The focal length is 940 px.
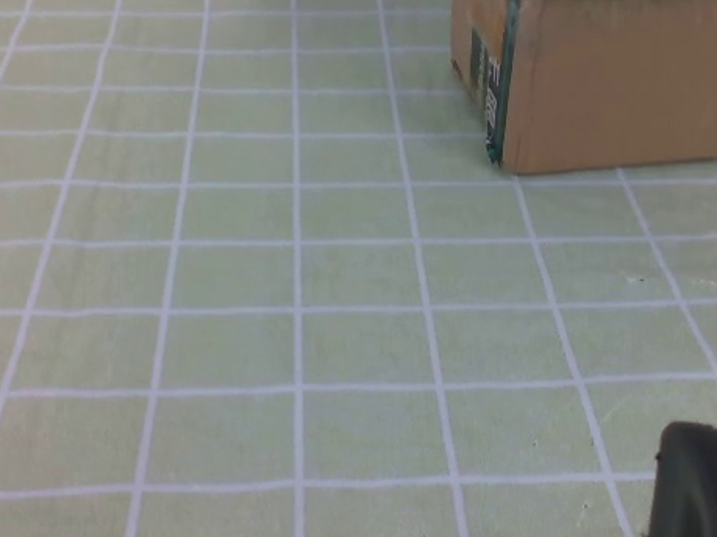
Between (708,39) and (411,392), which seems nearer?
(411,392)

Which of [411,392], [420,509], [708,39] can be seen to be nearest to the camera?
[420,509]

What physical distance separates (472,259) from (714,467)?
283 mm

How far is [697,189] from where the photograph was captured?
1.364 ft

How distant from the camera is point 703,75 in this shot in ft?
1.31

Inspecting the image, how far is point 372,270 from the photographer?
370 millimetres

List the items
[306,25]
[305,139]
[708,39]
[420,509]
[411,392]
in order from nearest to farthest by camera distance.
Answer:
1. [420,509]
2. [411,392]
3. [708,39]
4. [305,139]
5. [306,25]

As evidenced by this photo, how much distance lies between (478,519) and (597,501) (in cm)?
3.8

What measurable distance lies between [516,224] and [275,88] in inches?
6.02

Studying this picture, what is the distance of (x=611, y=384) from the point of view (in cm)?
32.6

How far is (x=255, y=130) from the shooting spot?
44.7 centimetres

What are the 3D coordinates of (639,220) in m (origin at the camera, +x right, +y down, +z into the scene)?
(0.118, -0.020, 0.398)

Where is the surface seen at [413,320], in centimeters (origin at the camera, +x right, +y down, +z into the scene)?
(2.0, 1.9, 34.9)

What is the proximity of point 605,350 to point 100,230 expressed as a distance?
0.669 feet

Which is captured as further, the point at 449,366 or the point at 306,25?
the point at 306,25

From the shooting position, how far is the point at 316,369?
0.33 metres

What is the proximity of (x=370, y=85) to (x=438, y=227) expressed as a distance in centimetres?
11.9

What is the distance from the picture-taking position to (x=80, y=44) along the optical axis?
0.51 m

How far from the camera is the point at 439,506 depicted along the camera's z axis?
28.6 centimetres

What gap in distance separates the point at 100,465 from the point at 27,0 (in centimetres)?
34.3

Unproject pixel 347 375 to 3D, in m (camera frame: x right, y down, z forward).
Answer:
(-0.004, 0.037, 0.327)

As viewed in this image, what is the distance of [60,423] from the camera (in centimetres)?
30.9

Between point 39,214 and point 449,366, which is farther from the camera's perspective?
point 39,214
